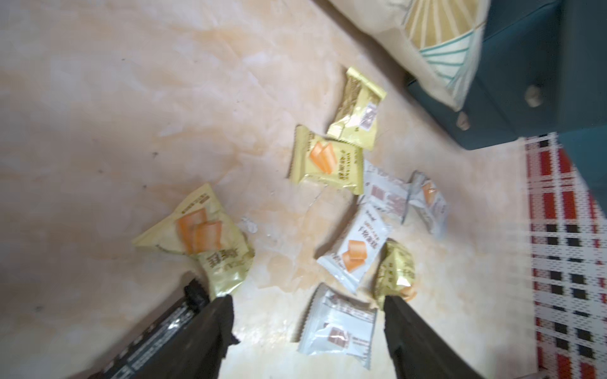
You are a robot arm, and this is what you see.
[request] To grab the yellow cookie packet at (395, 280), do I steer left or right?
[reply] right
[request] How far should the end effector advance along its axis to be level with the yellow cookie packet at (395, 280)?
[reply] 10.1 cm
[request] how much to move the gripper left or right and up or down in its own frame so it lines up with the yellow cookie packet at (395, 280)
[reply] right 9.6 cm, down 10.1 cm
